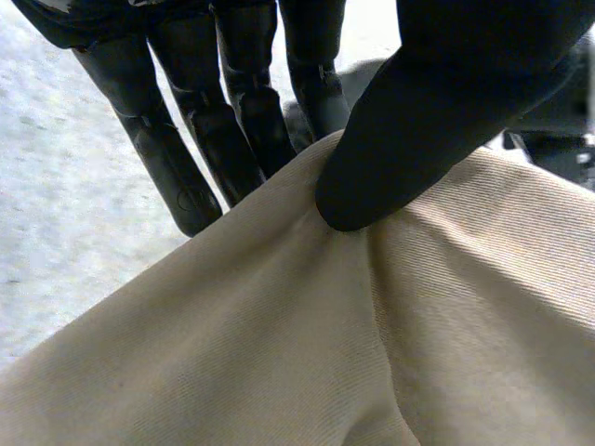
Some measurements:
### At what distance from the camera does the spot at pixel column 56, row 99 appear?
23.0 inches.

### Camera-to-spot at pixel column 112, row 205 range?
24.9 inches.

### What distance is the spot at pixel column 43, row 171 from the camera at?
22.1 inches.

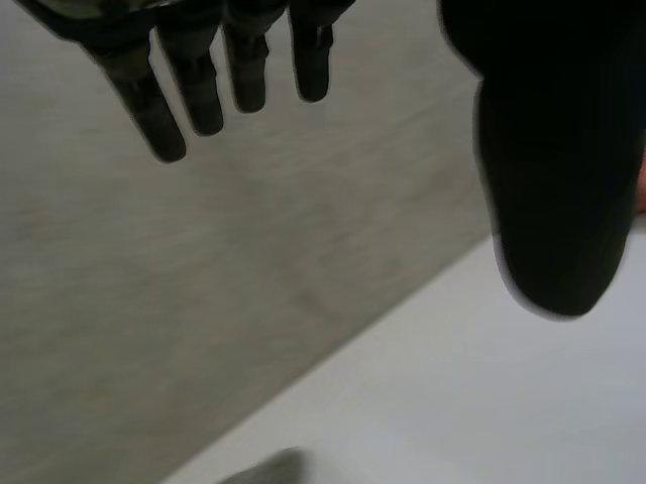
### At what distance from the camera does the spot at pixel column 524, row 311 appear?
20.1 inches.

### Camera-to-spot at pixel column 369, row 346 range?
25.4 inches.

### What distance is the spot at pixel column 333, row 168 from the camera at?
27.9 inches.

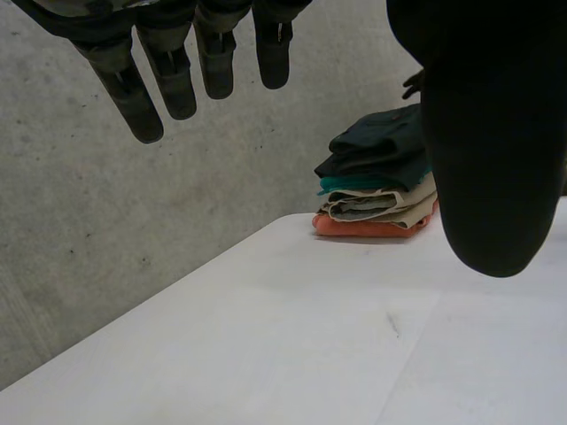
### At what distance from the camera does the spot at pixel column 456, row 368 appear?
12.6 inches.

### Camera-to-spot at pixel column 103, row 96 range?
26.0 inches.

### What distance is the spot at pixel column 30, row 289 from the camera at?
22.2 inches.

